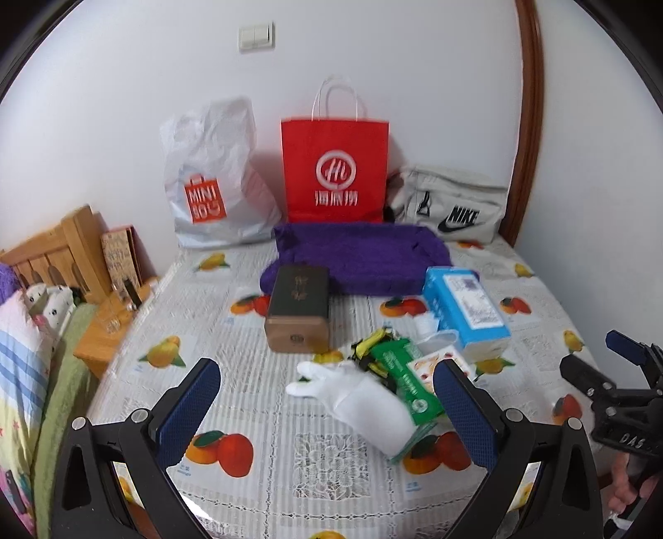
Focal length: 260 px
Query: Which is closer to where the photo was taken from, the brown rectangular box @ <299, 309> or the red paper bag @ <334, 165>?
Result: brown rectangular box
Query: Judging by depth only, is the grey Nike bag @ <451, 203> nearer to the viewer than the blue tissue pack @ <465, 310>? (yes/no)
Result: no
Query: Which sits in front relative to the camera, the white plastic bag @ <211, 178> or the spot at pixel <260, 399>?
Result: spot at pixel <260, 399>
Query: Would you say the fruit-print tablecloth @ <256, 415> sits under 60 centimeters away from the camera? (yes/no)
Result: yes
